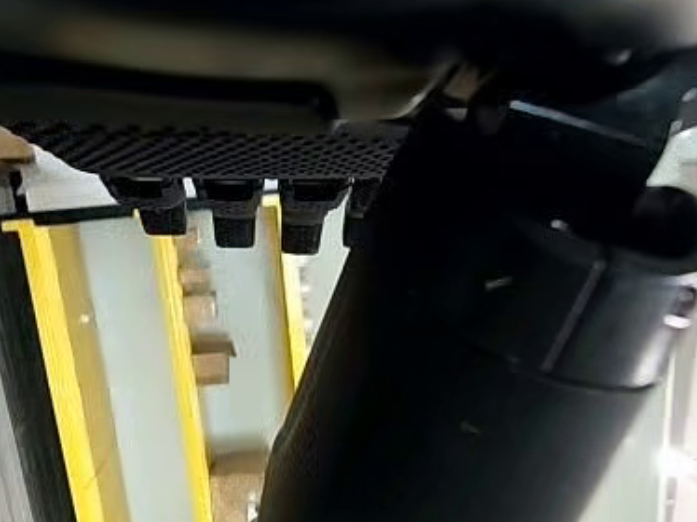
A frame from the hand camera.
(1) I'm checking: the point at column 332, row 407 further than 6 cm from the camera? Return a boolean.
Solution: True
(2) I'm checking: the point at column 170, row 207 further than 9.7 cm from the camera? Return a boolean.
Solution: True
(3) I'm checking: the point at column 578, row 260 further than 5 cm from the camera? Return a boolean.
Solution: True
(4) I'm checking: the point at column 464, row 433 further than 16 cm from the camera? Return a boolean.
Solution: False
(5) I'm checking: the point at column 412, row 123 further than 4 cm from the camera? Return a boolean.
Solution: True
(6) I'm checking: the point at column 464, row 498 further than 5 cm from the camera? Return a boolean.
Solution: True
